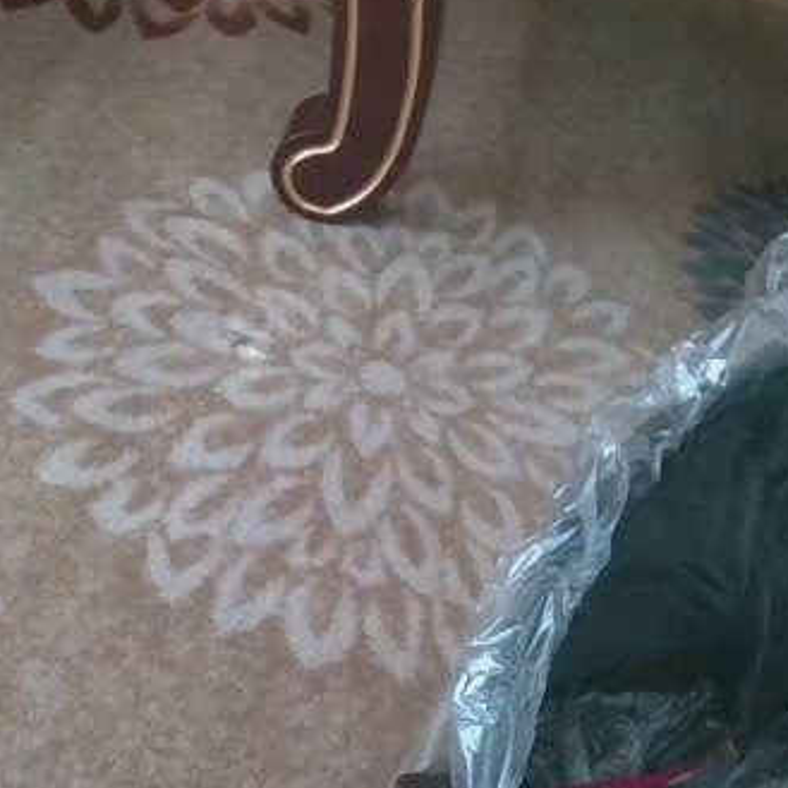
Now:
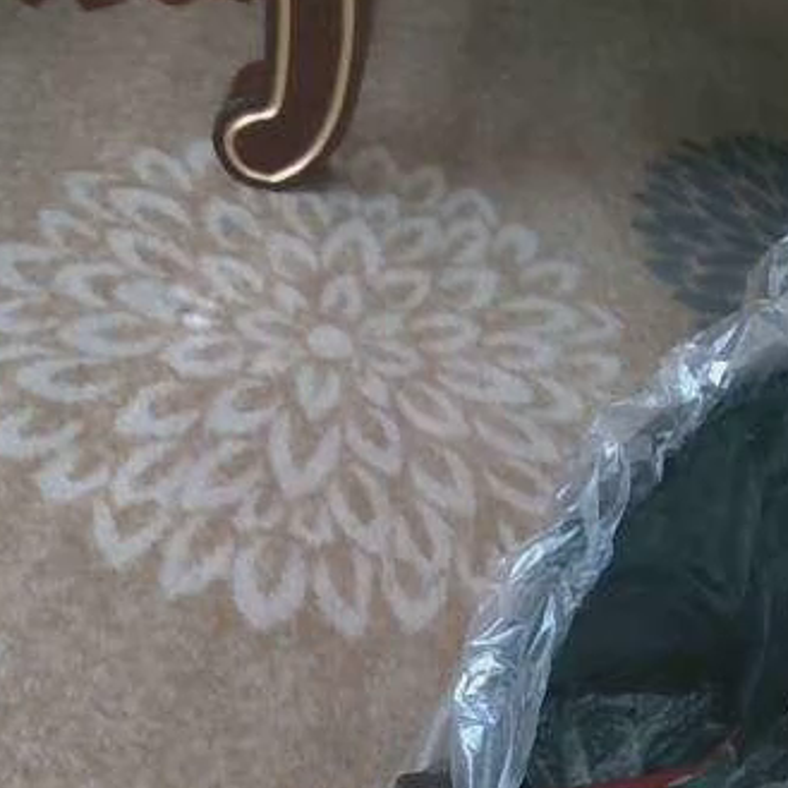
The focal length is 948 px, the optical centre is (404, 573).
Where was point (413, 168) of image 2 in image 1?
[465, 205]
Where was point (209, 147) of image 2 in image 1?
[266, 178]
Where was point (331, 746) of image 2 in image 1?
out of view
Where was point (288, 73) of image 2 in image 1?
[351, 107]
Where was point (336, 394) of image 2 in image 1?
[388, 431]
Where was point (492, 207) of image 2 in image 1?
[543, 245]
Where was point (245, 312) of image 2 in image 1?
[299, 346]
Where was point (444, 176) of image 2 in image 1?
[496, 213]
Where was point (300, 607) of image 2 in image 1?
[351, 647]
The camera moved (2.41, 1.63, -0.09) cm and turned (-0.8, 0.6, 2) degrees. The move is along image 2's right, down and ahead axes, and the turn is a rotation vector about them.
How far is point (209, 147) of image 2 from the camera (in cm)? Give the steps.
Match in image 1: (266, 178)
Lens distortion: small
With the camera's turn undone = (266, 178) rotated by (0.8, -0.6, -2) degrees = (241, 167)
Disparity in x = 241 − 209 = 32 px
Pixels from centre = 241 − 404 = -163 px
Depth = (focal length × move right − pixels from centre × move ahead) ÷ disparity = (948 × 2.41 − (-163) × (-0.09)) ÷ 32 = (2284.68 − 14.67) ÷ 32 = 2270.01 ÷ 32 = 70.9 cm
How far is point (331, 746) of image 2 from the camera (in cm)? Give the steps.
Match in image 1: out of view, so can't triangulate
Depth ≈ 48.3 cm
